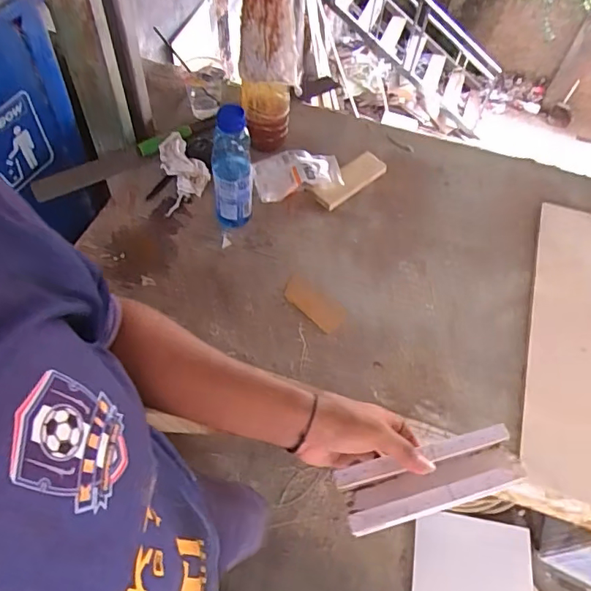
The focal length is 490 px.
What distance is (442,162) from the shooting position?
0.915 m

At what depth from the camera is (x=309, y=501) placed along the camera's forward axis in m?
1.362

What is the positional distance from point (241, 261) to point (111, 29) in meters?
0.438

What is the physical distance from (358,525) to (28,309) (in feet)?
1.071

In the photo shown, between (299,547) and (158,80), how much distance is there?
1.367 m

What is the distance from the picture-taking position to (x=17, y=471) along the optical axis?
0.208 meters

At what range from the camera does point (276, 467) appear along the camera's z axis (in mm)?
1420

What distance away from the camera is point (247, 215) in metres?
0.841

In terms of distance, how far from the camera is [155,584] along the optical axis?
313mm

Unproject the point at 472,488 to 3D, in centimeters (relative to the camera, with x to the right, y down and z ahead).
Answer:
(16.4, 18.0, 45.7)

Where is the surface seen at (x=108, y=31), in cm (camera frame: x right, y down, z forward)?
(-30.0, -42.4, 79.1)

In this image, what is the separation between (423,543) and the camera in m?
1.285

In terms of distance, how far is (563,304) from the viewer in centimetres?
79.8

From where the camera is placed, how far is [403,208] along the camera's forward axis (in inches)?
35.30

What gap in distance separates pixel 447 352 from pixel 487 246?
22.1 centimetres

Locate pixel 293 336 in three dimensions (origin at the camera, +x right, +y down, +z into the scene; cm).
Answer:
(-0.3, 6.1, 73.6)

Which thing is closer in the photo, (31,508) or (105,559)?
(31,508)

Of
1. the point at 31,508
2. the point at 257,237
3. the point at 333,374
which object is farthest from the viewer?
the point at 257,237

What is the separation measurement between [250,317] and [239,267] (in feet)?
0.343

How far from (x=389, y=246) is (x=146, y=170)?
0.487 m

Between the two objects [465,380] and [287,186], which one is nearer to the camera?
[465,380]

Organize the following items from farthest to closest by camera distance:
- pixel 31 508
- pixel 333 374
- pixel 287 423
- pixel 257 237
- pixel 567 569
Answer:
pixel 567 569
pixel 257 237
pixel 333 374
pixel 287 423
pixel 31 508

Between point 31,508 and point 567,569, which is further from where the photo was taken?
point 567,569
